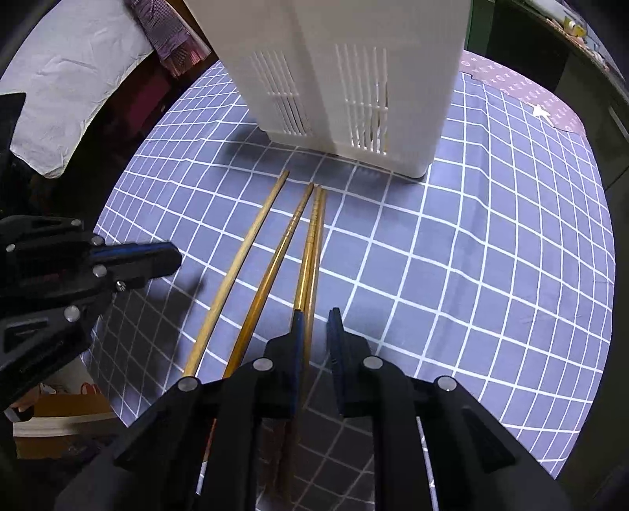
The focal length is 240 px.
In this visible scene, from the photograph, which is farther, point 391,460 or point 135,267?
point 135,267

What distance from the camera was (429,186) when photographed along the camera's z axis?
0.148m

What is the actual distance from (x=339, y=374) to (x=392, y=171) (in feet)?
0.449

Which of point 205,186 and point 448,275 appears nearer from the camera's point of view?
point 448,275

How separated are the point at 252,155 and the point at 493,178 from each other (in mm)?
199

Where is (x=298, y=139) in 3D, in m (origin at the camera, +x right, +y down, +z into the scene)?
(-0.011, -0.092, 0.170)

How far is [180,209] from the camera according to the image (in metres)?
0.192

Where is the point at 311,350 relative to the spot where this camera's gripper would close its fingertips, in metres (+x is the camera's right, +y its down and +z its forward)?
(-0.002, 0.017, 0.007)

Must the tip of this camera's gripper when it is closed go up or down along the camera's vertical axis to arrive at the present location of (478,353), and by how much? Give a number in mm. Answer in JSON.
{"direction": "down", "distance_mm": 21}

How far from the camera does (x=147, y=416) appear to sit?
4.9cm

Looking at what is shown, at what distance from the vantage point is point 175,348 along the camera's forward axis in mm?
156

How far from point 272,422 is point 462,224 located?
178mm

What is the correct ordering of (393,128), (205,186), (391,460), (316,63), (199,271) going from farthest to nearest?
(205,186) > (199,271) > (393,128) > (316,63) > (391,460)

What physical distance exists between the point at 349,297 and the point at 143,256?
11.7 centimetres

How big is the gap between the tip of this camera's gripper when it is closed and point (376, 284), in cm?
4.4

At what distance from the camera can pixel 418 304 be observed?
131 millimetres

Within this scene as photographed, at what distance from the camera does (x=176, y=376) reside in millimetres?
149

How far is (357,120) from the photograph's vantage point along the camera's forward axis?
0.403 ft

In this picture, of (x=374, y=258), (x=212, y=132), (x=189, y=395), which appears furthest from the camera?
(x=212, y=132)

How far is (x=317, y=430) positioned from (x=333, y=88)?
0.195 meters

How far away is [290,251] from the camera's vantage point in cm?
15.7

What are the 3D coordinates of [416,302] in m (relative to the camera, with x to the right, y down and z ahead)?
(0.061, 0.025, 0.131)

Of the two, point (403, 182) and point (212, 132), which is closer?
point (403, 182)

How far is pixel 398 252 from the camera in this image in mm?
142

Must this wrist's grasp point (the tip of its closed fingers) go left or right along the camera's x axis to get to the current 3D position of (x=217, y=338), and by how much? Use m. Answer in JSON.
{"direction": "left", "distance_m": 0.065}

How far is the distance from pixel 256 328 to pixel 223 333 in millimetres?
26

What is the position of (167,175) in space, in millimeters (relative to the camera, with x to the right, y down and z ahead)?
(-154, -90, 214)
